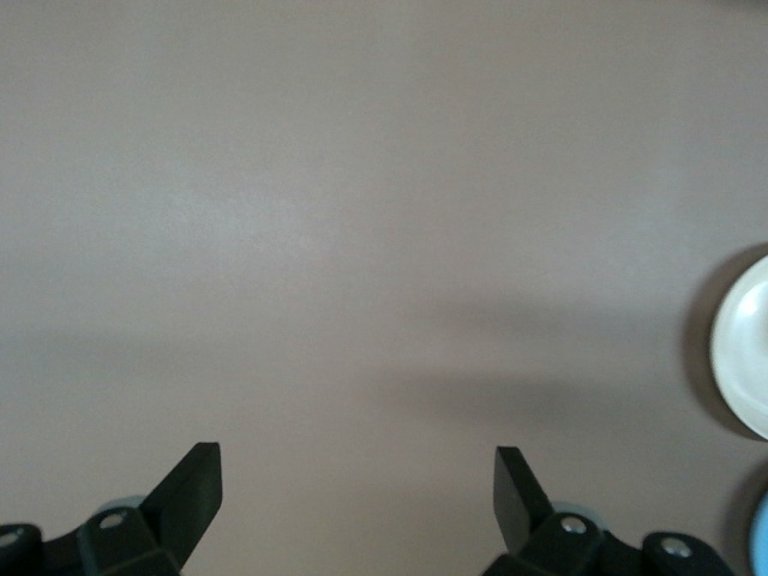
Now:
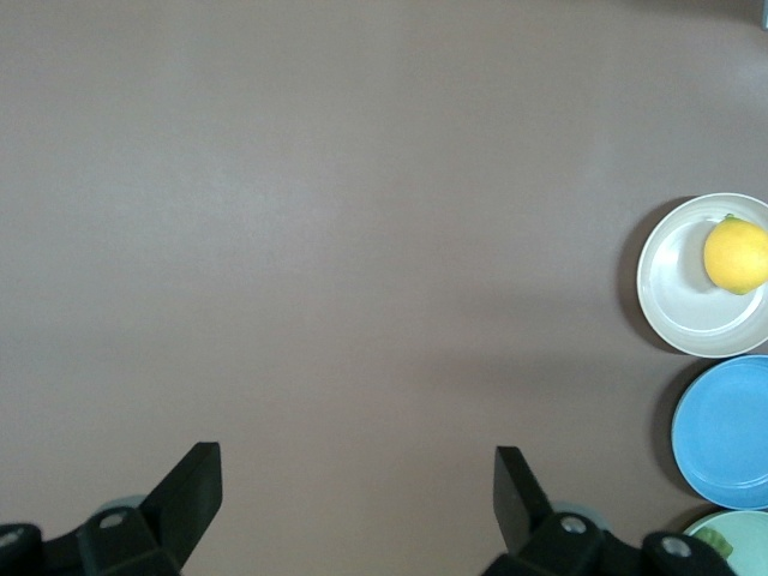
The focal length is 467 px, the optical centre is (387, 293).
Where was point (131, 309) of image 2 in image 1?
[63, 353]
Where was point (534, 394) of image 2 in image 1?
[571, 482]
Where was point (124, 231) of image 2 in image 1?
[59, 255]
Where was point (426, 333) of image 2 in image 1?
[437, 399]
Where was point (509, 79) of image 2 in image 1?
[554, 84]
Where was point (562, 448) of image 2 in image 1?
hidden
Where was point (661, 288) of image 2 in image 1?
[740, 357]
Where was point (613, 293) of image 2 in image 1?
[677, 358]
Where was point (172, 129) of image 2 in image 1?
[126, 129]
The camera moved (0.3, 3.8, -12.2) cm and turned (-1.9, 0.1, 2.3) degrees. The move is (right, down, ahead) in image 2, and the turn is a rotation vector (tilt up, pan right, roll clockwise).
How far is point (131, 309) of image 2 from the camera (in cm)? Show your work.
Match in image 1: (63, 353)
Lens distortion: small
With the camera's turn undone = (63, 353) rotated by (1.9, -0.1, -2.3) degrees = (65, 350)
Shift in x = 65 - 131 = -66 px
Pixels from centre = 65 - 387 = -322 px
Depth = (focal length * move right - pixels from centre * move ahead) / shift = (467 * 0.3 - (-322) * (-12.2)) / (-66) = (140.1 - 3928.4) / (-66) = -3788.3 / (-66) = 57.4 cm
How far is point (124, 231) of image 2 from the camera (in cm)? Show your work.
Match in image 1: (59, 255)
Lens distortion: small
With the camera's turn undone = (59, 255) rotated by (1.9, -0.1, -2.3) degrees = (55, 253)
Shift in x = 55 - 124 = -69 px
Pixels from centre = 55 - 387 = -332 px
Depth = (focal length * move right - pixels from centre * move ahead) / shift = (467 * 0.3 - (-332) * (-12.2)) / (-69) = (140.1 - 4050.4) / (-69) = -3910.3 / (-69) = 56.7 cm
